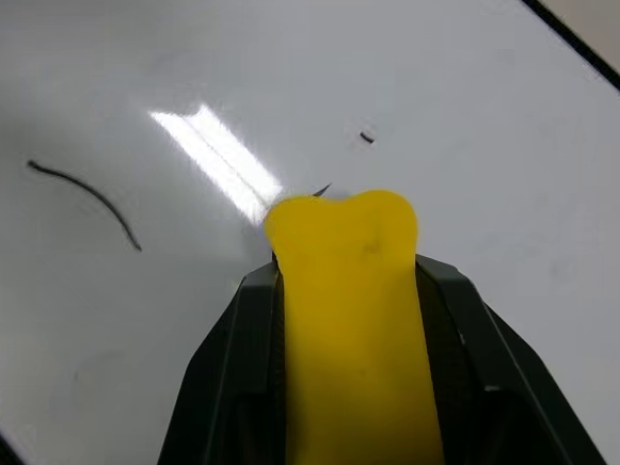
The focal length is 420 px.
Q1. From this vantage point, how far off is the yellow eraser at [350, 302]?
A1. 3.4 in

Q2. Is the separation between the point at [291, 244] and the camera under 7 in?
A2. yep

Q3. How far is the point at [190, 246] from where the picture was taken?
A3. 4.3 in

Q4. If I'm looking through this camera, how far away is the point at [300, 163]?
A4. 4.7 in

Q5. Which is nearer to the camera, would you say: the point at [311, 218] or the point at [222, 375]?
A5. the point at [222, 375]

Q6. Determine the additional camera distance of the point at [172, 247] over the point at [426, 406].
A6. 1.3 in

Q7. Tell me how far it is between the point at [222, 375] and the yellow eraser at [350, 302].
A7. 1.3 in

